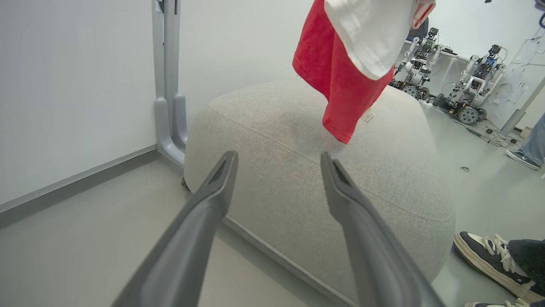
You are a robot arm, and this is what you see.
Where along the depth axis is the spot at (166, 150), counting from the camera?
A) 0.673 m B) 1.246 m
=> A
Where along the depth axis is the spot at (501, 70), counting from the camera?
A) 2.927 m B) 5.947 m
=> A
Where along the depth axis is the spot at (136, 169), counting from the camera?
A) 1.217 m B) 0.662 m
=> B
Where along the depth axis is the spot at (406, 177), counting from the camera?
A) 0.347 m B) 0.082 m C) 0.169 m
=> A
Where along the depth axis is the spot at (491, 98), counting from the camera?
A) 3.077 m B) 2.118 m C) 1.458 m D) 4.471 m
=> A
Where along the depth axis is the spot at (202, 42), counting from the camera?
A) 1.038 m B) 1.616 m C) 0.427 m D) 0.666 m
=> D
